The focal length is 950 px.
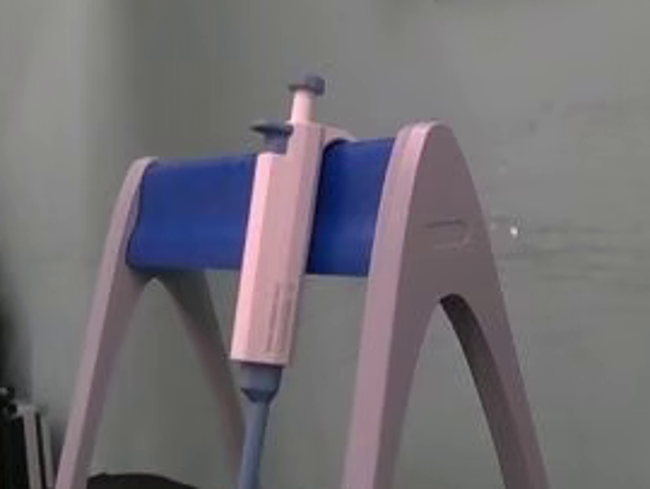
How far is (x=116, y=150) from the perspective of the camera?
5.001 feet

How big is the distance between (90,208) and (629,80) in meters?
1.06

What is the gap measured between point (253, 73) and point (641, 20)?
0.57 metres

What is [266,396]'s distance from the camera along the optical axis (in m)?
0.47

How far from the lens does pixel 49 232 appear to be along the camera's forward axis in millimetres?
1756

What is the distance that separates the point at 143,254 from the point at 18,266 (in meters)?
1.33

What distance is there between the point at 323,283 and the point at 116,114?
55.3cm

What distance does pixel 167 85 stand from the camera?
1.38m

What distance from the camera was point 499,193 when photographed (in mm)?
896

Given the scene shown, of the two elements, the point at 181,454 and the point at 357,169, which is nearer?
the point at 357,169

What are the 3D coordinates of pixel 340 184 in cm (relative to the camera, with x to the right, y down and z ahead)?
(0.9, -3.0, 47.8)

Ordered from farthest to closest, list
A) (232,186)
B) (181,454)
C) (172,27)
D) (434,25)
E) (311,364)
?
(181,454), (172,27), (311,364), (434,25), (232,186)

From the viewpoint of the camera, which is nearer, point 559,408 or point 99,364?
point 99,364

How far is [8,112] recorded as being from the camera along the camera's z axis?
1.86 metres

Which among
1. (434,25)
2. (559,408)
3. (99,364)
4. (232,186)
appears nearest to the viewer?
(232,186)

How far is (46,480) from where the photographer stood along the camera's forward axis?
1.80 metres

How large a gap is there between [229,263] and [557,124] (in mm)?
396

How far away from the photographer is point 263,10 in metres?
1.18

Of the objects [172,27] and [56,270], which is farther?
[56,270]

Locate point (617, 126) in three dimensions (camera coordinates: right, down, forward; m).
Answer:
(0.249, -0.101, 0.781)

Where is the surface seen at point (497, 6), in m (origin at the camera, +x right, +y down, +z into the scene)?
(0.162, -0.226, 0.875)

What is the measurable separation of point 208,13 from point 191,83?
4.05 inches

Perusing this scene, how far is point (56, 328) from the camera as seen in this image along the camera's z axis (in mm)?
1771
